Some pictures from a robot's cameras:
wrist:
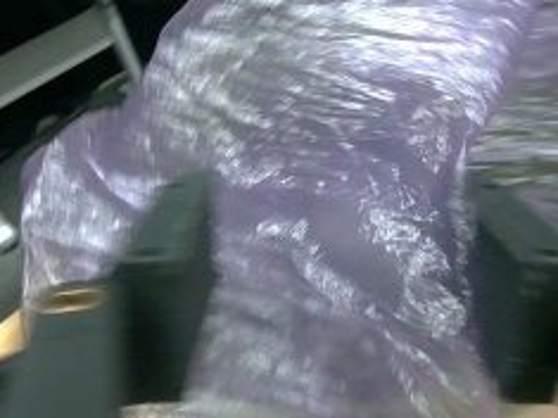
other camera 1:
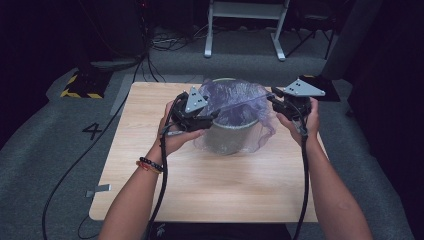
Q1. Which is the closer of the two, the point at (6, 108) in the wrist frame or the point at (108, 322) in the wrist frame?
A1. The point at (108, 322) in the wrist frame, it seems.

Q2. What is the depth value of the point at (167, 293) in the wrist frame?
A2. Somewhere near 77 mm.

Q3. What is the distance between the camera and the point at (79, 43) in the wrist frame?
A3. I'd say 1921 mm.

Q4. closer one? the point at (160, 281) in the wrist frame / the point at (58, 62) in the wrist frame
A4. The point at (160, 281) in the wrist frame is in front.

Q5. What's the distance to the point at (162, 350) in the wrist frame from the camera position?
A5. Looks like 80 mm.

